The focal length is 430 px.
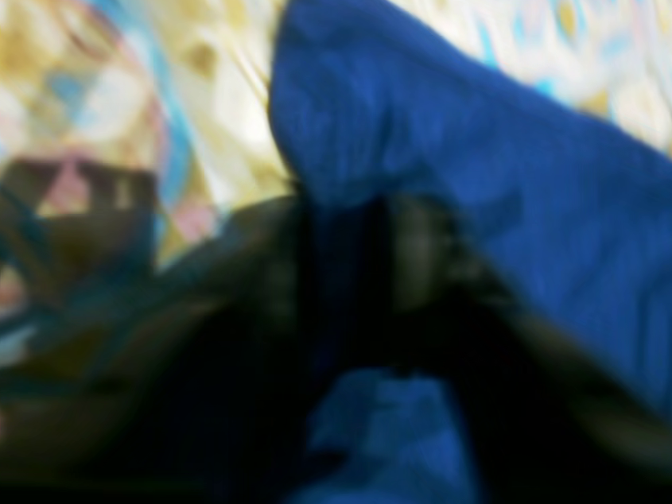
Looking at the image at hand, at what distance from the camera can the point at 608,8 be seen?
146 millimetres

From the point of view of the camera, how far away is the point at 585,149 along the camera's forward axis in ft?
0.460

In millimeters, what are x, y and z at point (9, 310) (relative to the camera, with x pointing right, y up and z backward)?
(-70, -13, -97)

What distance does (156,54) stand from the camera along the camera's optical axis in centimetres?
10.2

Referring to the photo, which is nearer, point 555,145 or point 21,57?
point 21,57

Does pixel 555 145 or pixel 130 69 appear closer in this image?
pixel 130 69

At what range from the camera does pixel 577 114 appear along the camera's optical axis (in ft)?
0.462

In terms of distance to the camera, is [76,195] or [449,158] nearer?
[76,195]

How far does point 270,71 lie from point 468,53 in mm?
60

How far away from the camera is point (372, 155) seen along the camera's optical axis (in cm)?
11.4

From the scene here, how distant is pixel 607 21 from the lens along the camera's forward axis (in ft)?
0.481

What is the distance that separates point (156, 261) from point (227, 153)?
31 millimetres

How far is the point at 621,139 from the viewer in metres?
0.148

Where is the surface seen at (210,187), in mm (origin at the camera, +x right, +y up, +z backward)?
(-30, 16, -108)

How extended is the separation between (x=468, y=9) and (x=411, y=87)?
3.6 cm

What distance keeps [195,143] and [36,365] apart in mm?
61

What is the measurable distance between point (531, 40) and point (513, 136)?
35 millimetres

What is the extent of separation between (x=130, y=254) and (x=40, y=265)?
0.018 metres

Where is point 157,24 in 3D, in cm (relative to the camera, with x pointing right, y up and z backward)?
(-4.1, 5.2, -10.2)

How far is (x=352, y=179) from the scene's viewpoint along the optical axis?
0.369 ft

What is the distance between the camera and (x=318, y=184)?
4.32 inches
